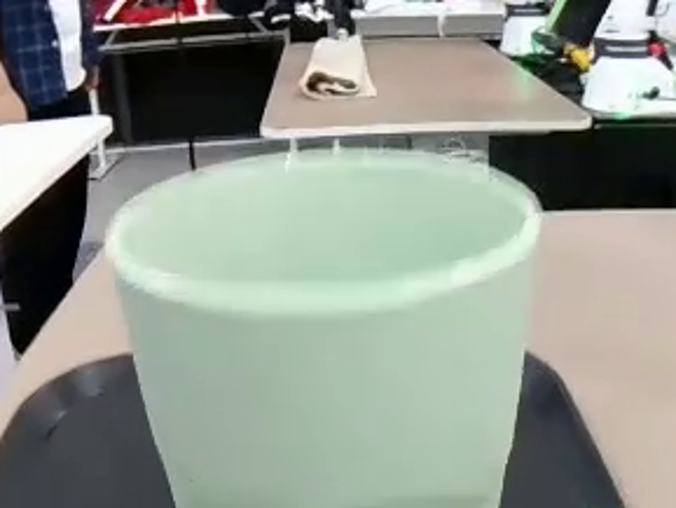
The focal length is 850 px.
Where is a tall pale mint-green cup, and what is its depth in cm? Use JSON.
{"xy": [326, 305], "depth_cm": 13.4}
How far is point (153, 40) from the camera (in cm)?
378.6
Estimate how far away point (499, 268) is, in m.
0.147
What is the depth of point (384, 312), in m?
0.137
